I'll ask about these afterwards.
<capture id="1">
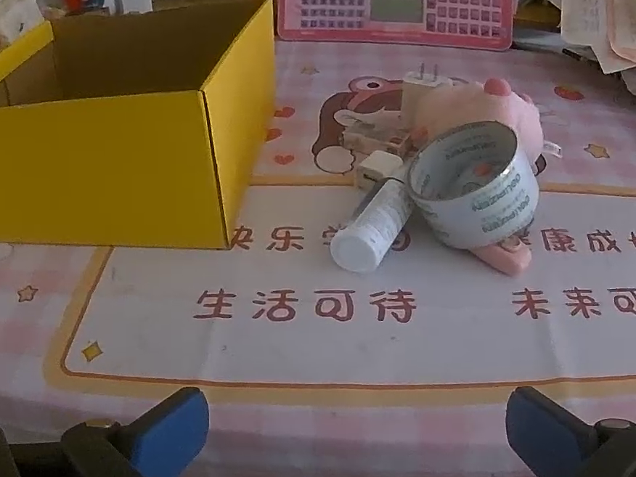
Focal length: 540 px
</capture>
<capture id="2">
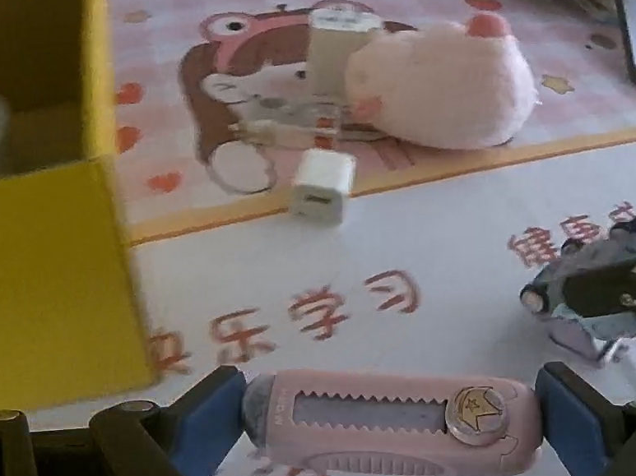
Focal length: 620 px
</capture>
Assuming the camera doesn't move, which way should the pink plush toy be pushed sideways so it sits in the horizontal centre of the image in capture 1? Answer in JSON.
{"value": "left"}
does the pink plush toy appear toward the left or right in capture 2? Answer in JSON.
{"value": "right"}
